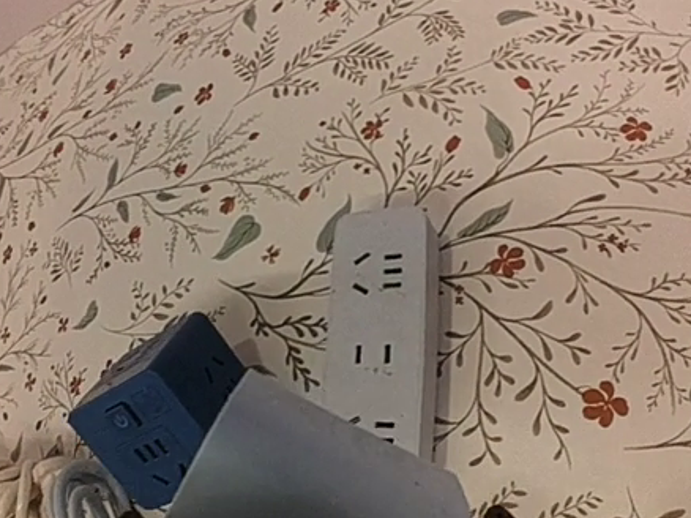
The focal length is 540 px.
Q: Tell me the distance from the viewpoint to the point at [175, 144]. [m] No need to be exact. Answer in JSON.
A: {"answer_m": 0.36}
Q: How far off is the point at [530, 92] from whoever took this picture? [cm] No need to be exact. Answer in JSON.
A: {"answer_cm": 26}
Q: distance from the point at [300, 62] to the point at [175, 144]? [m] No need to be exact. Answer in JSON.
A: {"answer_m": 0.10}
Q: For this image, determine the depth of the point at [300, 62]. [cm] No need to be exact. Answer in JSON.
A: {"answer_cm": 33}
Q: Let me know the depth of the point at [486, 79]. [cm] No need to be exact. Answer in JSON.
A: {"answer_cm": 27}
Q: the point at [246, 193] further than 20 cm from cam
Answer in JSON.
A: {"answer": true}
